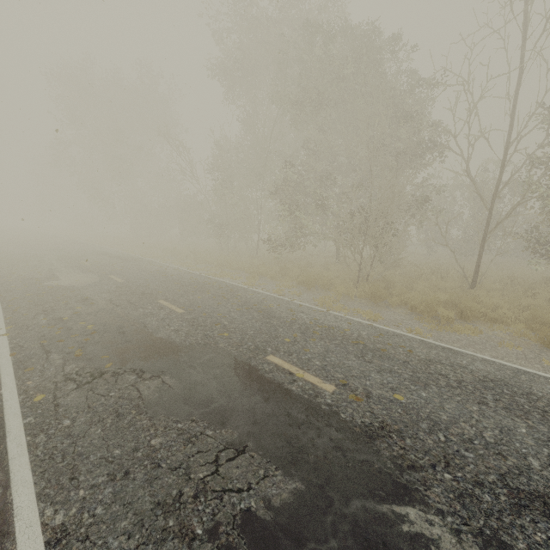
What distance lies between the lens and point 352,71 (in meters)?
13.4

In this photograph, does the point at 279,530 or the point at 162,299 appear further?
the point at 162,299

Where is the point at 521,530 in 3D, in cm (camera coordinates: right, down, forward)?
(221, 229, 246)

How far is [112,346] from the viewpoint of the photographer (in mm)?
5746

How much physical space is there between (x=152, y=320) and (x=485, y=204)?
12.7 meters

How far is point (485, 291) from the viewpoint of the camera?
1141 cm

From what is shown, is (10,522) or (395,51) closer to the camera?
(10,522)

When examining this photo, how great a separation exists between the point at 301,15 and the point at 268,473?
75.6ft

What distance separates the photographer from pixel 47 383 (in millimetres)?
4539

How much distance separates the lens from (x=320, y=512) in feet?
8.50

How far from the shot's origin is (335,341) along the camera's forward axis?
6266 millimetres

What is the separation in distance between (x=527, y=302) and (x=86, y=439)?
13.3 m

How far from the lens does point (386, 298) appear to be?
10.0m

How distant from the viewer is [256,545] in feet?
7.68

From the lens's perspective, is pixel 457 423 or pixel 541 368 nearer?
pixel 457 423

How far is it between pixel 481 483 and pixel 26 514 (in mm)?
4540

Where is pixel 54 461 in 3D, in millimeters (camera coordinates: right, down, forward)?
(-2511, 2129, 3133)

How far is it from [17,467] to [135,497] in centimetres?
152

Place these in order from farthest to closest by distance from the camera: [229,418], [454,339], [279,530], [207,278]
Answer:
[207,278] → [454,339] → [229,418] → [279,530]

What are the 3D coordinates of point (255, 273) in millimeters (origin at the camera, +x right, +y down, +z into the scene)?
(-952, -63, 13539)

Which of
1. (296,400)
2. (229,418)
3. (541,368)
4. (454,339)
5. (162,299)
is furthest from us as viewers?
(162,299)

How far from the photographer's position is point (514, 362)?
19.8 feet

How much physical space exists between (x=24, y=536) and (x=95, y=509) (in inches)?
21.2
